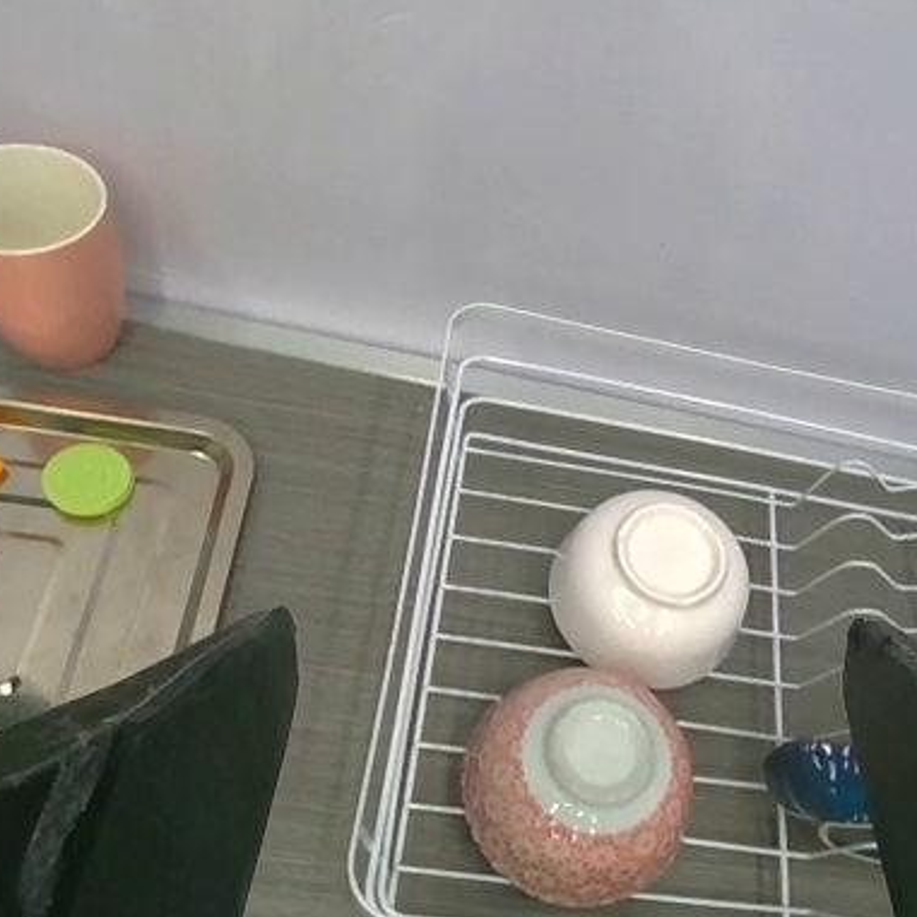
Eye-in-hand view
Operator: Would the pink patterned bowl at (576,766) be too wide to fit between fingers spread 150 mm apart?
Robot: nope
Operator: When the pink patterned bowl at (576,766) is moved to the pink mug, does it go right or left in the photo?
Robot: left
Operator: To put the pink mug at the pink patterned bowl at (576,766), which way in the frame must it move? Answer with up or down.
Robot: down
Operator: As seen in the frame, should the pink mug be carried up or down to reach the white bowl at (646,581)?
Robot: down
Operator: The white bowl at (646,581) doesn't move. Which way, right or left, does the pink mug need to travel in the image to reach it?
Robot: right
